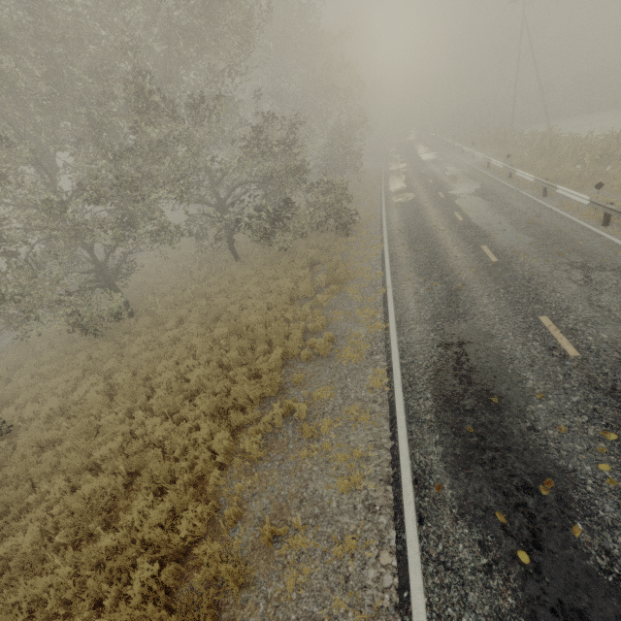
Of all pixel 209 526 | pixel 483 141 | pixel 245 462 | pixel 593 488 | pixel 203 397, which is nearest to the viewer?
pixel 593 488

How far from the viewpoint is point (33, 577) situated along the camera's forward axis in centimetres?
543

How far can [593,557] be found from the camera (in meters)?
3.84

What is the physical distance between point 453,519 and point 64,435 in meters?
10.5

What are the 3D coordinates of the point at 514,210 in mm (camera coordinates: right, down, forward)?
(9518, -4680, 14469)

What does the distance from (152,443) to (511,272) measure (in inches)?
458

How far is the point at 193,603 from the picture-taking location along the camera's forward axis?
4766mm

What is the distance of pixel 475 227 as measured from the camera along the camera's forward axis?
13.7 m

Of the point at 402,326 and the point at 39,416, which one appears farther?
the point at 39,416

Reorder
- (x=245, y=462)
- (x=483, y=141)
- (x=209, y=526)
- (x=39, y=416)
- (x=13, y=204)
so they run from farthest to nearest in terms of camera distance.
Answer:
(x=483, y=141) → (x=13, y=204) → (x=39, y=416) → (x=245, y=462) → (x=209, y=526)

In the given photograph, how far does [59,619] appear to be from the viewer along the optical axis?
5.15m

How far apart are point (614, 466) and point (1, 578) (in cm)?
1087

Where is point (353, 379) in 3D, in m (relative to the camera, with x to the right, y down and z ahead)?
(1.11, 1.78, 7.98)

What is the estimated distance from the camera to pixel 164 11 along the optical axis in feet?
36.1

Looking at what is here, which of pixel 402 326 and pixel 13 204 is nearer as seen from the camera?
pixel 402 326

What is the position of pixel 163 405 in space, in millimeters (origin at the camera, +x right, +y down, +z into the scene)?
(-4250, 2735, 8977)

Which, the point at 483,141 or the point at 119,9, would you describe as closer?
the point at 119,9

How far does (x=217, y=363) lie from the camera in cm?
1051

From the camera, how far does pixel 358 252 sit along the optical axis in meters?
15.7

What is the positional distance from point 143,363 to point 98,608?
7.01m

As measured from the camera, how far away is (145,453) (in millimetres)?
7559

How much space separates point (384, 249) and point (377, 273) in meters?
2.53

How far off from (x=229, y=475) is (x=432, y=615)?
4237 mm
